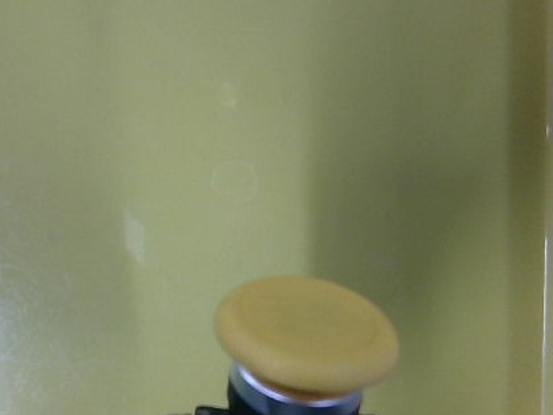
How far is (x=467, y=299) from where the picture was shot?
231 millimetres

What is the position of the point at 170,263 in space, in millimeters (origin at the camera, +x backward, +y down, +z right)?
(-218, 20, -37)

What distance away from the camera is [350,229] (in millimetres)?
222

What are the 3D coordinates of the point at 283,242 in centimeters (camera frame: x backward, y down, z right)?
(-22.1, 1.3, 0.2)

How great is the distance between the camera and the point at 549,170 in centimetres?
22.4

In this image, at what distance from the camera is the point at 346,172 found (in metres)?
0.22

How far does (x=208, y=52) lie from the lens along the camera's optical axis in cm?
20.6

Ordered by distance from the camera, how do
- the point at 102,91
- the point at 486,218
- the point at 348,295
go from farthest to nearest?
the point at 486,218
the point at 102,91
the point at 348,295

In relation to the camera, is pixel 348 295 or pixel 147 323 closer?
pixel 348 295

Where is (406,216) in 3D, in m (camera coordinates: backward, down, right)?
(-0.223, 0.003, 0.045)

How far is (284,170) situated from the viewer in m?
0.22

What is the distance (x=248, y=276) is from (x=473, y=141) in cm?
9.0

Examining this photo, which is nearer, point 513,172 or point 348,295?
point 348,295

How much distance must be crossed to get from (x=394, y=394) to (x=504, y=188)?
0.09 meters

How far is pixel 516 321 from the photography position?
23.3 cm

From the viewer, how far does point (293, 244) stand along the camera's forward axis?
8.71 inches

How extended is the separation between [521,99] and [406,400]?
0.12 m

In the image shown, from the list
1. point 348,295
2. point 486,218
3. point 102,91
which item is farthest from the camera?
point 486,218

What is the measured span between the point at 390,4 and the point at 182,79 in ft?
0.24

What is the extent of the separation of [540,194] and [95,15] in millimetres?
163

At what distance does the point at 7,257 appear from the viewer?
0.696 feet

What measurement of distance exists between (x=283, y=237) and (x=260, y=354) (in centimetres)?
9.2

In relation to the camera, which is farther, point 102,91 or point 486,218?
point 486,218
